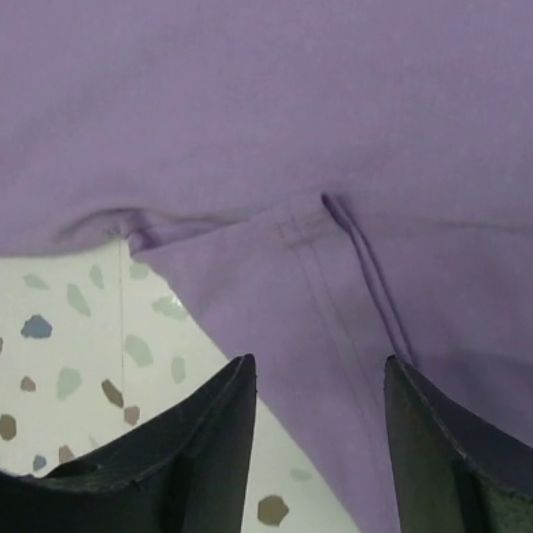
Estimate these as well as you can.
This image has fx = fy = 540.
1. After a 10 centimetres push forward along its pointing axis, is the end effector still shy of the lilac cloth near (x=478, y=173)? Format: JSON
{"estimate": false}
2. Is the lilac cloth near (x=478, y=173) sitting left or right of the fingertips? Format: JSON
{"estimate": "right"}
